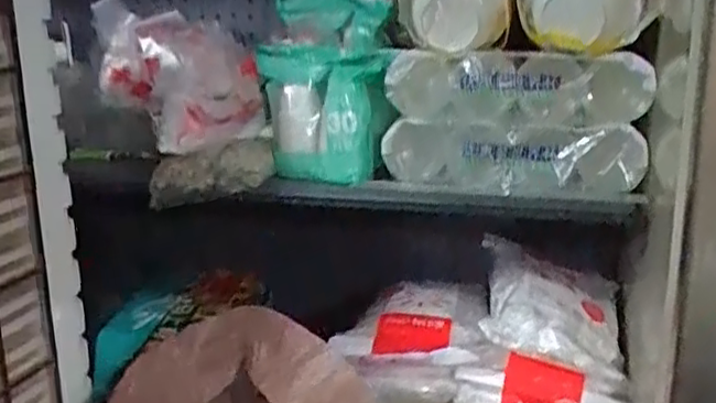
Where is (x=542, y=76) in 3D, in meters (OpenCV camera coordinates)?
(0.196, -0.133, 0.780)

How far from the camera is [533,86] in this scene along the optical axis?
2.568 feet

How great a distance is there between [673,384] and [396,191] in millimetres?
362

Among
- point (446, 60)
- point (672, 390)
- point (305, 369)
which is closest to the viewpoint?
point (672, 390)

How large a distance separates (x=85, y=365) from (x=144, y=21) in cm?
47.5

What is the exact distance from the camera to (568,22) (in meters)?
0.761

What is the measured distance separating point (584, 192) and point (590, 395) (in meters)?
0.232

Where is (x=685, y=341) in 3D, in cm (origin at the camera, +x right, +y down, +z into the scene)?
(26.1, 11.2, 58.5)

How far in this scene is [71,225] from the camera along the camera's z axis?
0.738 meters

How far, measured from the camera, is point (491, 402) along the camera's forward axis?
875 mm

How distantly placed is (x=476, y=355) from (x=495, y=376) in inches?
1.56

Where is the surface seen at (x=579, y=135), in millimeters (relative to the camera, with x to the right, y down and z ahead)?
(237, -70, 783)

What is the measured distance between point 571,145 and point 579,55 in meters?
0.095

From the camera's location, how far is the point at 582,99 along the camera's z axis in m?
0.777

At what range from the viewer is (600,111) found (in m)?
0.777

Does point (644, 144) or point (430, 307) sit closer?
point (644, 144)

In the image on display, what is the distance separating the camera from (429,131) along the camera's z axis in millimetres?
833

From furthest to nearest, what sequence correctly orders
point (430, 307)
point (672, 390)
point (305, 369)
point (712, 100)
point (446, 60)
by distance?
point (430, 307) > point (446, 60) > point (305, 369) > point (672, 390) > point (712, 100)

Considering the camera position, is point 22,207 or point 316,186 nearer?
point 22,207

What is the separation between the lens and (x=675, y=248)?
0.594 m

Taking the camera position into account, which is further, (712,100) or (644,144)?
(644,144)

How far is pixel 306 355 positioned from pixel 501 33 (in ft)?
1.343

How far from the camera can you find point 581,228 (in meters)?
0.771
